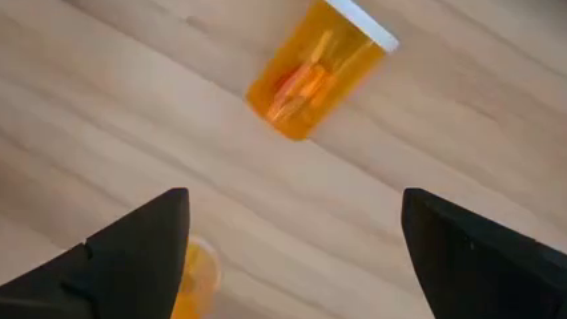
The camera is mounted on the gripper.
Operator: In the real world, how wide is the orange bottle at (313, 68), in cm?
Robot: 4.4 centimetres
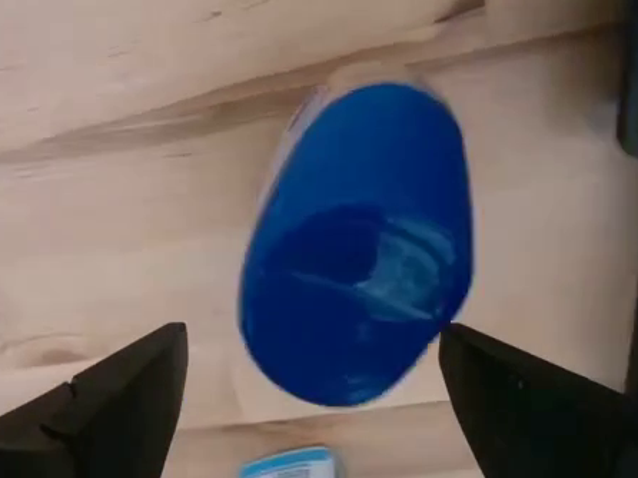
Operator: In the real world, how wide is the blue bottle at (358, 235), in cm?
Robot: 4.1 centimetres
